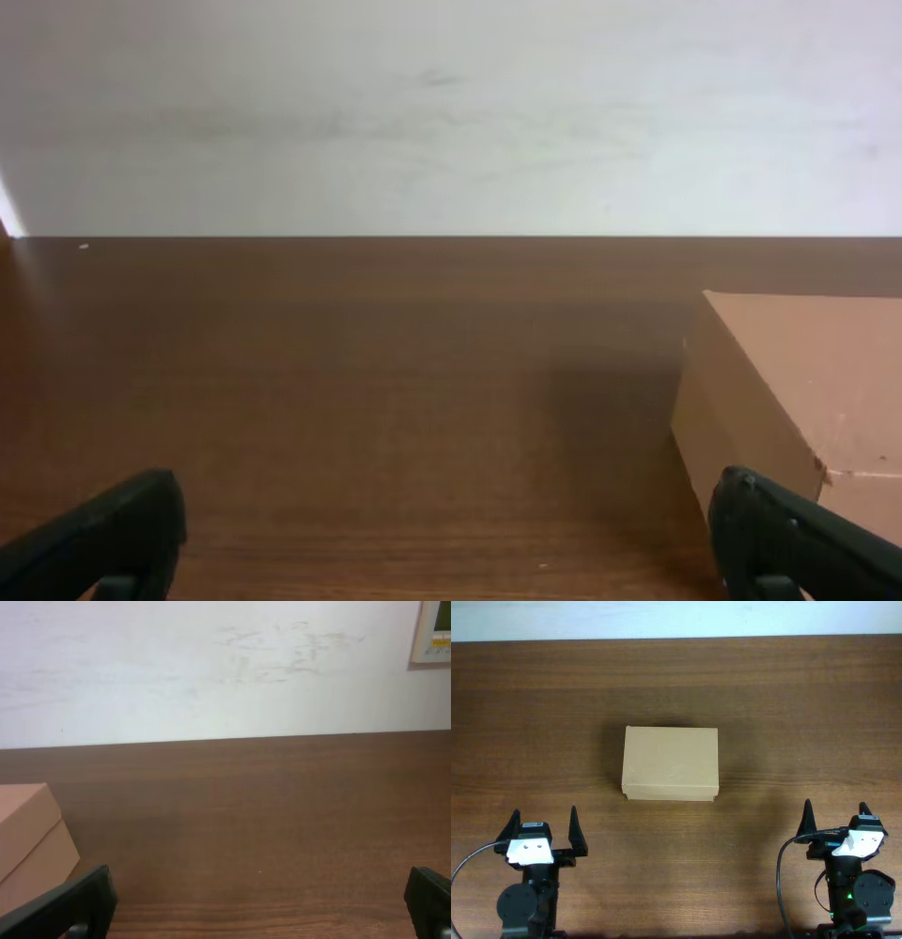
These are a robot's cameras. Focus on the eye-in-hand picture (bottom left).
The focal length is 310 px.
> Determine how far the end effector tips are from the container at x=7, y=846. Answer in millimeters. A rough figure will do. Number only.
250
